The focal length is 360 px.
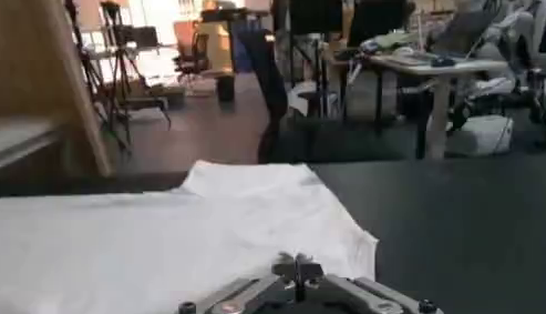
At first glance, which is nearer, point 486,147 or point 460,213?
point 460,213

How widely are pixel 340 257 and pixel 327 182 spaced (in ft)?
0.622

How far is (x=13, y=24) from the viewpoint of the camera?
1.191m

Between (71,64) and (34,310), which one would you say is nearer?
(34,310)

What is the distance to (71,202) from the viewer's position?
0.541 m

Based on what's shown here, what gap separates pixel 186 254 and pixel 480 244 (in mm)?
300

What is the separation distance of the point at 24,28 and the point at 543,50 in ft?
6.373

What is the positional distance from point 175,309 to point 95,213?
0.851 ft

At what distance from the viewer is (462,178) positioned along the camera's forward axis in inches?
19.47

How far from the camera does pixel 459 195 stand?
450 mm

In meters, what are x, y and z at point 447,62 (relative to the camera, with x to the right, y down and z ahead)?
(0.699, -0.374, 1.452)

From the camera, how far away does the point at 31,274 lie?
370 millimetres

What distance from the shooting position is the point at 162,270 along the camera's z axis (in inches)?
14.06

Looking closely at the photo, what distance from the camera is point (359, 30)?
3172mm

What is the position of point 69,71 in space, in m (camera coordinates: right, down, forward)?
(-0.608, -0.253, 1.099)

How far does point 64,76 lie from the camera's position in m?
1.131

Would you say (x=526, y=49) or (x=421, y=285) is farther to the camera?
(x=526, y=49)

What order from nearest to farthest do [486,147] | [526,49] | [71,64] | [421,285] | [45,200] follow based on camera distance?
1. [421,285]
2. [45,200]
3. [71,64]
4. [526,49]
5. [486,147]

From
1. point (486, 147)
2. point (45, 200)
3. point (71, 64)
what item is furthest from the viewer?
point (486, 147)

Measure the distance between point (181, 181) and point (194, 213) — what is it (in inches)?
5.00

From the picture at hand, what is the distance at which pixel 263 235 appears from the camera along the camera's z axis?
402 mm

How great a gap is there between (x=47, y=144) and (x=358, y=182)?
104.3 cm

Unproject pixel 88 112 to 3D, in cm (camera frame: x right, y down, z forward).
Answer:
(-59.4, -14.1, 117.6)
